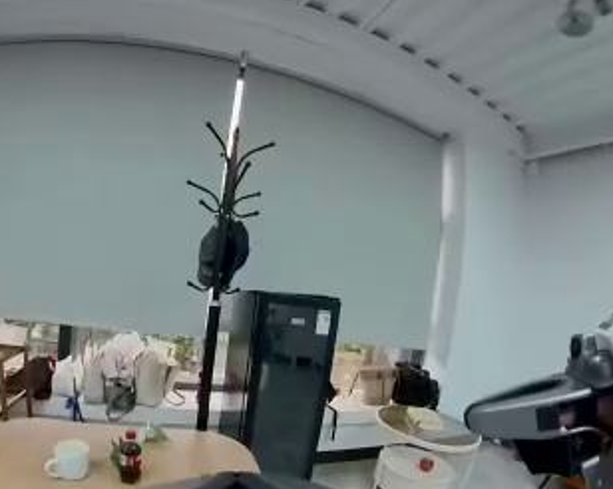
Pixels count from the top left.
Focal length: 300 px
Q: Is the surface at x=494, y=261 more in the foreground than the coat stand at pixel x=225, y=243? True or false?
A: false
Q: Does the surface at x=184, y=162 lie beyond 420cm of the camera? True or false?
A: false
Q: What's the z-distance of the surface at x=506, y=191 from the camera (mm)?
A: 2737mm
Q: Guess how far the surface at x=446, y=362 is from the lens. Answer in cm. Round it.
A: 219cm
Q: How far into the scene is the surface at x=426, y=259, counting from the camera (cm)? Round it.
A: 245cm
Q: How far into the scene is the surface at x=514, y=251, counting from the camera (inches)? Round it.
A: 106in
